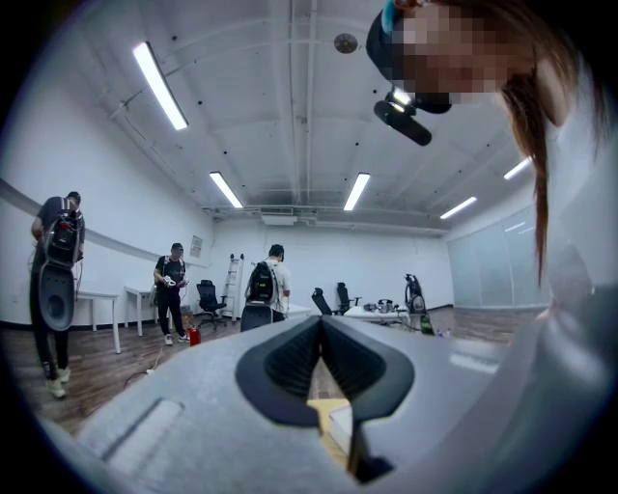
- Need the camera-distance difference: the surface at (361, 217) minus the surface at (259, 161).
Options: 3.72 m | 2.28 m | 1.39 m | 6.09 m
- 1.39 m
- When you look at this picture and think about how far things are from the camera, which would you say is nearer, the surface at (266, 161) or the surface at (446, 268)?
Options: the surface at (446, 268) | the surface at (266, 161)
- the surface at (266, 161)
- Given the surface at (202, 214) and the surface at (188, 310), return the one closer to the camera.
Options: the surface at (202, 214) | the surface at (188, 310)
- the surface at (188, 310)
- How far from the camera would you say the surface at (387, 133) is?
Options: 1.26 m | 1.95 m
- 1.95 m
